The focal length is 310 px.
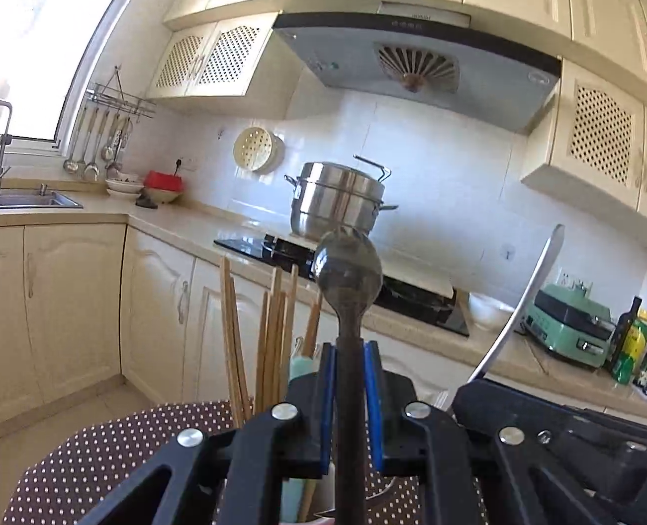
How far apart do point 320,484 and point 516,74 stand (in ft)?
3.244

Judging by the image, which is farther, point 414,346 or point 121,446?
point 414,346

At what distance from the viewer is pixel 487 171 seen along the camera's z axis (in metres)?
1.049

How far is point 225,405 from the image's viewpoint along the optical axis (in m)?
0.363

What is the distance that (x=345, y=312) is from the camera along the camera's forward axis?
135 mm

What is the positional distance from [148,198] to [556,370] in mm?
1787

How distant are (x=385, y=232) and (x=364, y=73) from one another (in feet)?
2.191

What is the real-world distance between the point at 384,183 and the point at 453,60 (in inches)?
22.82

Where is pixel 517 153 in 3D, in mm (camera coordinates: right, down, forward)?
(766, -452, 993)

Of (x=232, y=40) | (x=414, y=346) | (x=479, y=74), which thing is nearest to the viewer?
(x=414, y=346)

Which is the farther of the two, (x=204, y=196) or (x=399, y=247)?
(x=204, y=196)

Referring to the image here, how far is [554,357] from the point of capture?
2.145 ft

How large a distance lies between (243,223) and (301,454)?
1.414 metres

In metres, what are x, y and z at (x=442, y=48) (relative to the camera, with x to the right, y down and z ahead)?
(0.327, -0.622, 0.673)

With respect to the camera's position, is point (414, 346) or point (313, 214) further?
point (313, 214)

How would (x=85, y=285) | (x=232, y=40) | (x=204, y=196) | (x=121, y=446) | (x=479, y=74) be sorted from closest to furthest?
1. (x=121, y=446)
2. (x=479, y=74)
3. (x=85, y=285)
4. (x=232, y=40)
5. (x=204, y=196)

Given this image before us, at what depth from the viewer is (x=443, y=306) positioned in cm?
88.0

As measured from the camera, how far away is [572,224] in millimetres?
928

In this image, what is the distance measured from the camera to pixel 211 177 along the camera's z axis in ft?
5.044

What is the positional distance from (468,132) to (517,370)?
0.940 m

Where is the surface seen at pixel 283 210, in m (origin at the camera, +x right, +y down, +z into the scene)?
(-0.186, -0.240, 1.390)

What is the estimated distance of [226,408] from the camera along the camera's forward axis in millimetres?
357

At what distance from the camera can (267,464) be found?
2.25 inches
